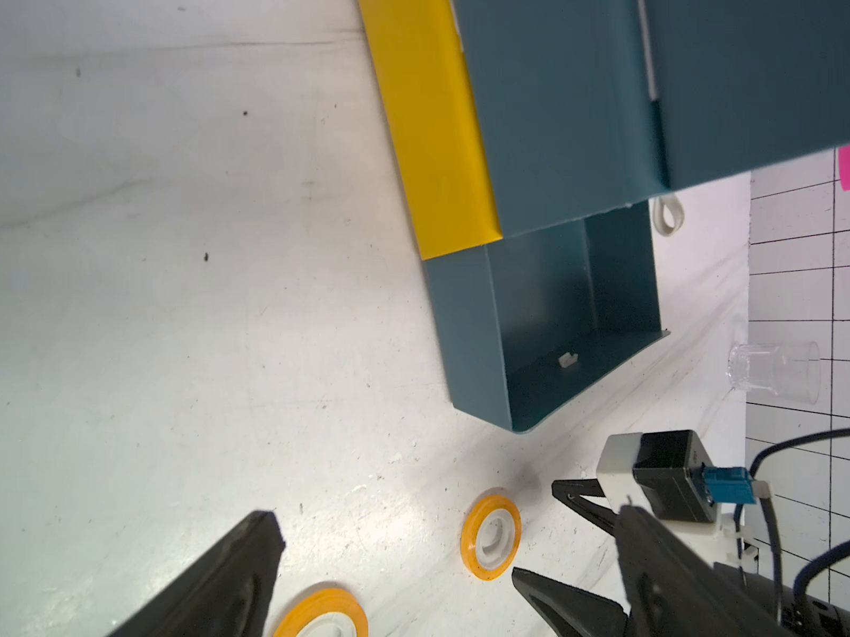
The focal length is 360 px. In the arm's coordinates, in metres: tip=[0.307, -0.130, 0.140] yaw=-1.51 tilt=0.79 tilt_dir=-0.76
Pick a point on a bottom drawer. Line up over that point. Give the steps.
Bottom drawer: at (571, 331)
Spot straight below the gripper: (298, 423)
Error right in the picture ≈ 0.238 m
Error up in the picture ≈ 0.047 m
Picture right, in the arm's axes = (cos(yaw), sin(yaw)) = (cos(-1.51), sin(-1.51)) = (0.061, -0.998)
Picture up, in the arm's axes = (-sin(yaw), cos(yaw)) = (0.998, 0.061)
Move = error right × picture right + error up × picture up = 0.238 × (0.061, -0.998) + 0.047 × (0.998, 0.061) = (0.061, -0.235) m
Goal = tip + move = (0.307, -0.130) + (0.061, -0.235) = (0.368, -0.365) m
Length of the move = √(0.061² + (-0.235)²) = 0.243 m
Lined up already (within 0.02 m)? 0.243 ≥ 0.02, so no
